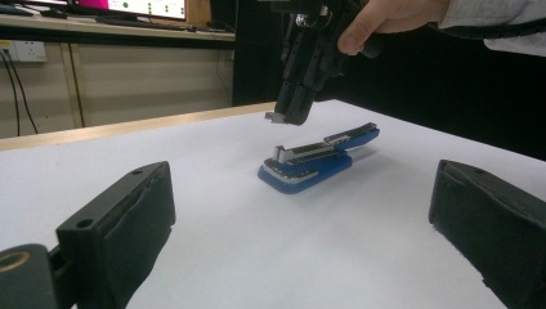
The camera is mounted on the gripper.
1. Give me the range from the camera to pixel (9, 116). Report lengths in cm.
114.5
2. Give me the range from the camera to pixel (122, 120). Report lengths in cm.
144.3
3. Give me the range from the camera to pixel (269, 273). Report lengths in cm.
20.2
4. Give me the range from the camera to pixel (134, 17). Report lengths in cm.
142.3
